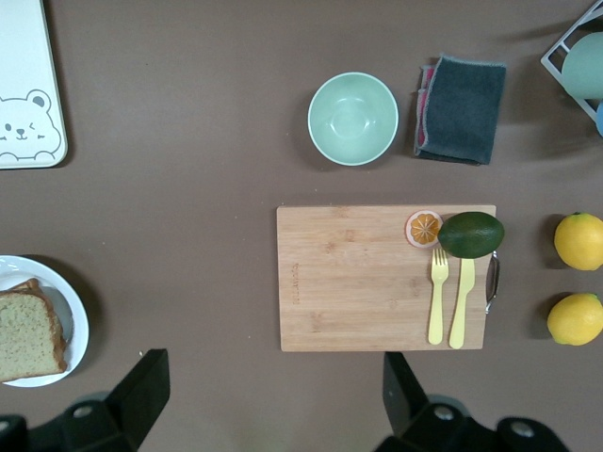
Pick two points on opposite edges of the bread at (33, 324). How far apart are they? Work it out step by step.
Real span ≈ 15.1 cm
Endpoints: (33, 278), (33, 376)
Span in the image = 376 - 278 = 98 px
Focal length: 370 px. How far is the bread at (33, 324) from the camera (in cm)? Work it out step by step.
Distance = focal length × real span / span in the image = 370 × 15.1 / 98 = 57.0 cm
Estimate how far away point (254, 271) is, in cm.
58.5
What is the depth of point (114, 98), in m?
0.536
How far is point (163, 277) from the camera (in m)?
0.589
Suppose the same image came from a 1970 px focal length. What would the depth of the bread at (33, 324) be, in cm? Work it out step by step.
Distance = focal length × real span / span in the image = 1970 × 15.1 / 98 = 303.5 cm
